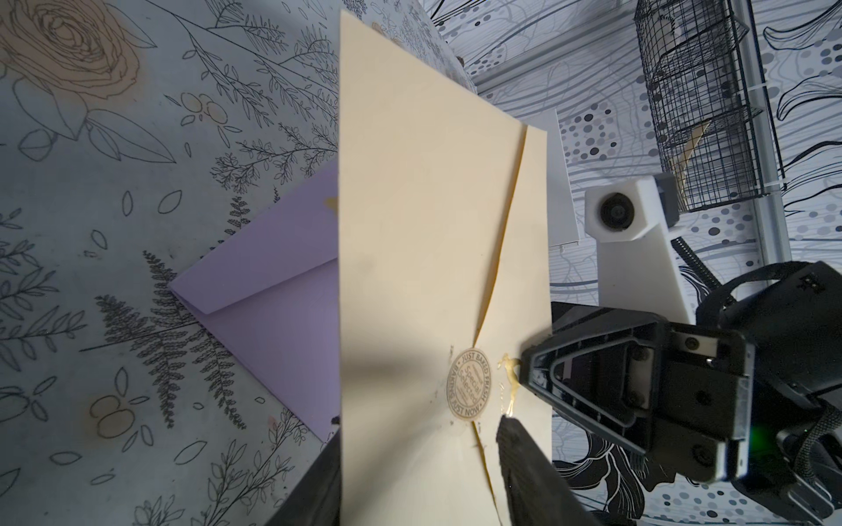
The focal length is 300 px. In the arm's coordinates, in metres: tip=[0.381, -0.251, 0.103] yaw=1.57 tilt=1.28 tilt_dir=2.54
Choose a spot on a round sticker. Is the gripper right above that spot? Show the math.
Round sticker: at (470, 394)
Spot straight below the gripper: (419, 432)
Gap right in the picture ~ 0.022 m
Gap up in the picture ~ 0.011 m
Picture right, in the arm's axes = (cos(yaw), sin(yaw)) = (cos(1.57), sin(1.57)) = (0.001, 1.000)
Picture up, in the arm's axes = (-sin(yaw), cos(yaw)) = (-1.000, 0.001)
Move = gap right * picture right + gap up * picture up = 0.022 * (0.001, 1.000) + 0.011 * (-1.000, 0.001) = (-0.011, 0.022) m
New position = tip + move = (0.381, -0.251) + (-0.011, 0.022) = (0.370, -0.229) m
Length of the move = sqrt((-0.011)**2 + 0.022**2) = 0.025 m
Lined up (within 0.02 m)? 0.025 >= 0.02, so no
